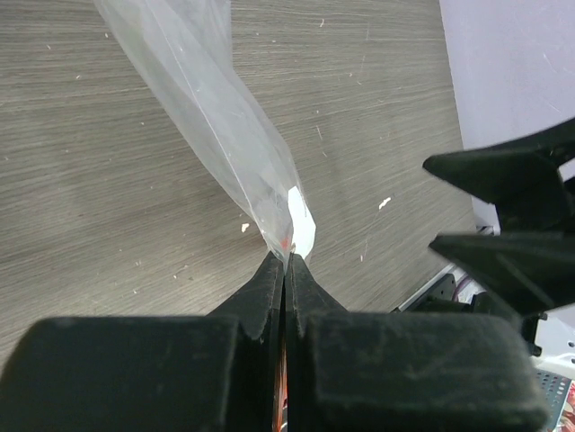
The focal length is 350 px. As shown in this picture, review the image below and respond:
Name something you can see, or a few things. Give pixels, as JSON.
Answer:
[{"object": "bag", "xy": [225, 126]}]

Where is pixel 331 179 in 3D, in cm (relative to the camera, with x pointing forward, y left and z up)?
(43.2, -5.3, 4.7)

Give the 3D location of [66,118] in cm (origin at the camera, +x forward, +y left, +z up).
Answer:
(25.5, 16.2, 7.3)

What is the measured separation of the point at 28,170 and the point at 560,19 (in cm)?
74.2

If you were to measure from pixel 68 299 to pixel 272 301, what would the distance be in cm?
22.8

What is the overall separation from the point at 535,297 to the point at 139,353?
24.8 centimetres

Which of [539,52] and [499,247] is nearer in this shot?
[499,247]

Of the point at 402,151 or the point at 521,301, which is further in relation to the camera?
the point at 402,151

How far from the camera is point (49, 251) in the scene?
246mm

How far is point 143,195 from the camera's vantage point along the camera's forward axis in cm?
28.9

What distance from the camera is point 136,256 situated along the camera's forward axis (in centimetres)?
28.4

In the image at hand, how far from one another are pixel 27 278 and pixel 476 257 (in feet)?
0.958

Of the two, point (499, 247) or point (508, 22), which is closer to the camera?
point (499, 247)

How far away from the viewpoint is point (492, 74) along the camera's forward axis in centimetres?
64.0

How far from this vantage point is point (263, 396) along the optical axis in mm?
64

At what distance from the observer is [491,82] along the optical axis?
0.645 meters

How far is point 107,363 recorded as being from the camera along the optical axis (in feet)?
0.105

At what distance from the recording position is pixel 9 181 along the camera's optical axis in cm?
23.3
